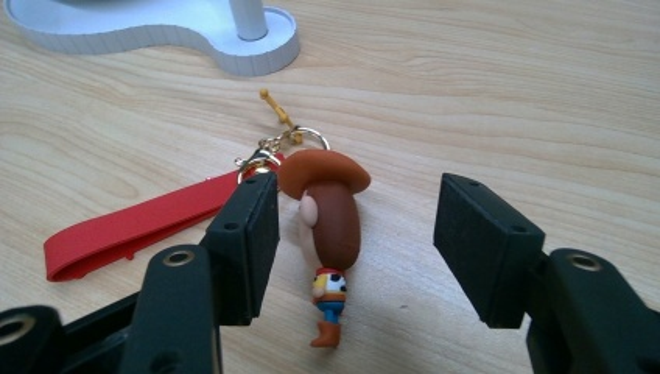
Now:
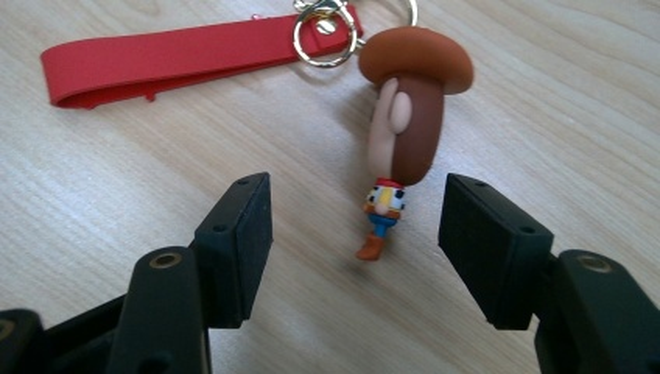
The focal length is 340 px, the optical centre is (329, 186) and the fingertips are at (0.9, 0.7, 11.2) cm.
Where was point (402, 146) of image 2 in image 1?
[320, 236]
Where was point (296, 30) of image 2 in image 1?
[239, 178]
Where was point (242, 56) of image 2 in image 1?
[202, 205]
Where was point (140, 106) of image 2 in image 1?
[122, 266]
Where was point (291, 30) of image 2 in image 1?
[236, 179]
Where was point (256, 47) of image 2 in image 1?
[210, 197]
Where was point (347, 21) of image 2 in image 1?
[277, 164]
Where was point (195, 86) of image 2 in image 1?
[166, 239]
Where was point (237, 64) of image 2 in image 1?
[200, 211]
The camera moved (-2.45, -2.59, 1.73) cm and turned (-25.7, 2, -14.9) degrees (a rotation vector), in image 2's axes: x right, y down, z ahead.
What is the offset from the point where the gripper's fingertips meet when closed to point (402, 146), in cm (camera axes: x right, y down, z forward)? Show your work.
Match in image 1: (320, 236)
Lens distortion: small
Without the rotation = (320, 236) rotated by (25.7, -2, 14.9) degrees = (315, 76)
Disparity in x = 315 − 402 = -87 px
Pixels from centre = 315 − 329 = -14 px
Depth = (focal length × move right − pixels from centre × move ahead) / disparity = (340 × (-2.45) − (-14) × 1.73) / (-87) = (-833 − (-24.22)) / (-87) = -808.78 / (-87) = 9.3 cm
Right of the camera = (x − centre x) × depth / focal length = (402 − 329) × 9.3 / 340 = 2.0 cm
Down from the camera = (y − centre y) × depth / focal length = (146 − 186) × 9.3 / 340 = -1.1 cm
From the fingertips = (right, down, depth) − fingertips = (2.0, -1.1, 9.3) − (0.9, 0.7, 11.2) = (1.1, -1.8, -1.9) cm
Between the fingers? no
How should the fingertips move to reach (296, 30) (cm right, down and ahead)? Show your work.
Match in image 1: (239, 178)
Lens distortion: small
Without the rotation = (239, 178) rotated by (25.7, -2, 14.9) degrees = (240, -17)
Disparity in x = 240 − 296 = -56 px
Pixels from centre = 240 − 329 = -89 px
Depth = (focal length × move right − pixels from centre × move ahead) / disparity = (340 × (-2.45) − (-89) × 1.73) / (-56) = (-833 − (-153.97)) / (-56) = -679.03 / (-56) = 12.1 cm
Right of the camera = (x − centre x) × depth / focal length = (296 − 329) × 12.1 / 340 = -1.2 cm
Down from the camera = (y − centre y) × depth / focal length = (30 − 186) × 12.1 / 340 = -5.6 cm
From the fingertips = (right, down, depth) − fingertips = (-1.2, -5.6, 12.1) − (0.9, 0.7, 11.2) = (-2.1, -6.3, 0.9) cm
Between the fingers? no
